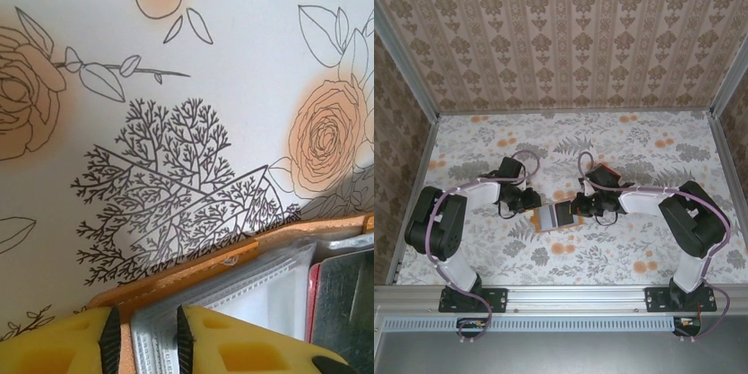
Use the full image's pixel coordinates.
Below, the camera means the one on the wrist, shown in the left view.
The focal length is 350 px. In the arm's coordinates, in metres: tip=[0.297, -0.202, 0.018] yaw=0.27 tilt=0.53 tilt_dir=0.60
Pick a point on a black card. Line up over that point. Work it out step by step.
Black card: pixel (365, 306)
Where the gripper would land: (145, 321)
Error right in the image ≈ 0.093 m
Error up in the image ≈ -0.023 m (as if seen from straight overhead; perspective puts the point's pixel above the landing spot)
Image right, in the arm's axes = (cos(yaw), sin(yaw)) = (cos(0.27), sin(0.27)) = (0.964, 0.267)
Image up, in the arm's axes = (-sin(yaw), cos(yaw)) = (-0.267, 0.964)
Move = error right × image right + error up × image up = 0.093 × (0.964, 0.267) + (-0.023) × (-0.267, 0.964) = (0.096, 0.003) m
Goal = tip + move = (0.297, -0.202) + (0.096, 0.003) = (0.393, -0.199) m
Distance to move = √(0.096² + 0.003²) = 0.096 m
Lined up before moving (within 0.02 m)? 0.096 ≥ 0.02, so no
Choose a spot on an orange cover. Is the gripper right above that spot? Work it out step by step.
Orange cover: pixel (208, 267)
Where the gripper would land: (145, 321)
Error right in the image ≈ 0.024 m
Error up in the image ≈ 0.008 m
Image right, in the arm's axes = (cos(yaw), sin(yaw)) = (cos(0.27), sin(0.27)) = (0.964, 0.267)
Image up, in the arm's axes = (-sin(yaw), cos(yaw)) = (-0.267, 0.964)
Move = error right × image right + error up × image up = 0.024 × (0.964, 0.267) + 0.008 × (-0.267, 0.964) = (0.021, 0.014) m
Goal = tip + move = (0.297, -0.202) + (0.021, 0.014) = (0.318, -0.188) m
Distance to move = √(0.021² + 0.014²) = 0.025 m
Lined up (within 0.02 m)? 0.025 ≥ 0.02, so no
